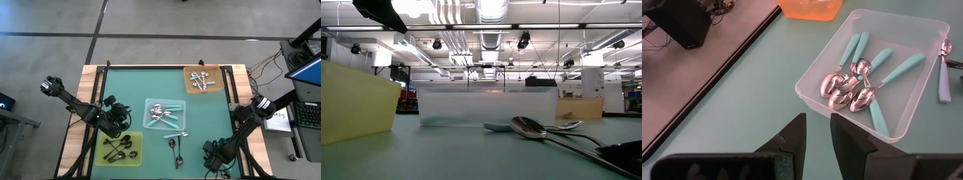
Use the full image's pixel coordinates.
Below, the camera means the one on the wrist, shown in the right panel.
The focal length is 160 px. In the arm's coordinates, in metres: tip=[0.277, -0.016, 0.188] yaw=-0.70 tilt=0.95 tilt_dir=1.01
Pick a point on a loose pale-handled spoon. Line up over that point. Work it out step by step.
Loose pale-handled spoon: pixel (944, 79)
Going straight down, the gripper lands at: (833, 167)
Gap right in the image ≈ 0.221 m
Gap up in the image ≈ 0.140 m
Image right, in the arm's axes = (cos(yaw), sin(yaw)) = (cos(-0.70), sin(-0.70)) = (0.765, -0.644)
Image up, in the arm's axes = (-sin(yaw), cos(yaw)) = (0.644, 0.765)
Move = gap right × image right + gap up × image up = 0.221 × (0.765, -0.644) + 0.140 × (0.644, 0.765) = (0.259, -0.035) m
New position = tip + move = (0.277, -0.016) + (0.259, -0.035) = (0.536, -0.051) m
Length of the move = √(0.259² + (-0.035)²) = 0.261 m
Lined up to begin with (within 0.02 m)? 0.261 ≥ 0.02, so no
